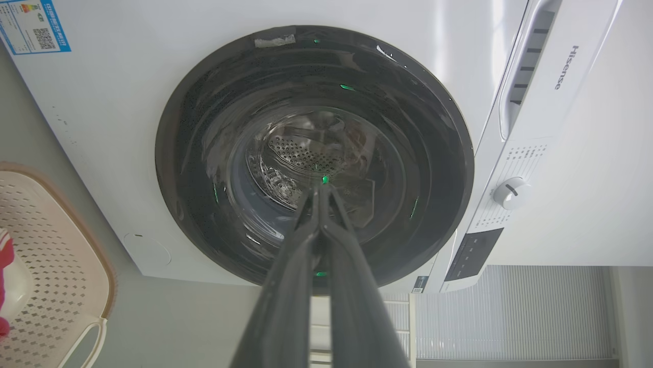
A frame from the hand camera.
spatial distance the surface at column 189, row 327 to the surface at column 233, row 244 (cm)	54.0
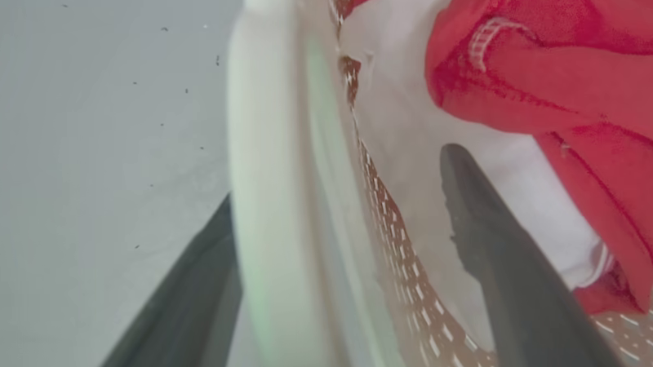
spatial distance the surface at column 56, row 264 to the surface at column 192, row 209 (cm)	9.6
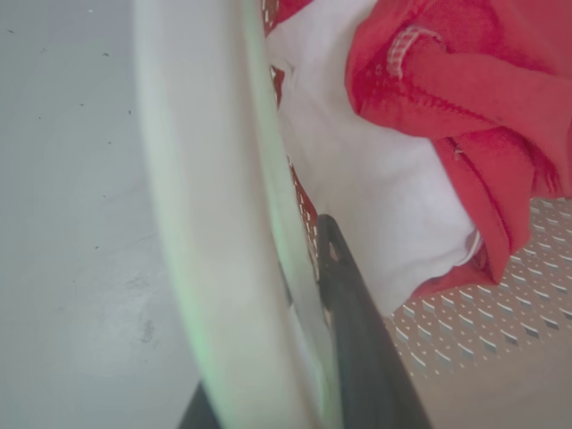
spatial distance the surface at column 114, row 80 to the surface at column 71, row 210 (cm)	9.6
